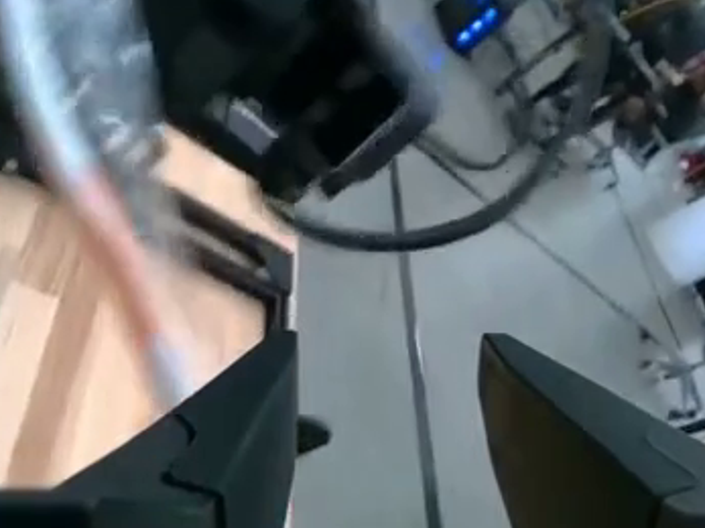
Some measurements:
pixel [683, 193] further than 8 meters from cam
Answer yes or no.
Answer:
no
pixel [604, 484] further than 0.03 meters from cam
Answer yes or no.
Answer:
yes
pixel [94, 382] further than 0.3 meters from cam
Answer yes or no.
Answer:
yes
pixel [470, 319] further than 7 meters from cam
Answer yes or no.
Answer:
no
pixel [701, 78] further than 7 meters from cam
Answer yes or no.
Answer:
no
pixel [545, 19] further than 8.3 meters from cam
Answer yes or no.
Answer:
no
